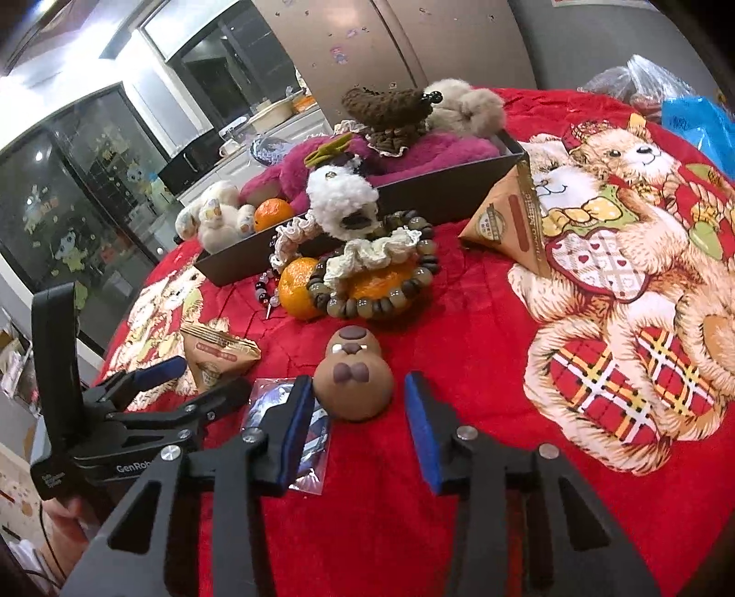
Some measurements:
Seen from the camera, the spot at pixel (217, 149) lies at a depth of 1.599 m.
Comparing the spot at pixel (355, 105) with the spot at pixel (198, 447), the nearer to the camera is the spot at pixel (198, 447).
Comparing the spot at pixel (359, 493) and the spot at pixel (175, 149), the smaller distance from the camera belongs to the spot at pixel (359, 493).
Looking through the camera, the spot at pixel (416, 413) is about 0.096 m away.
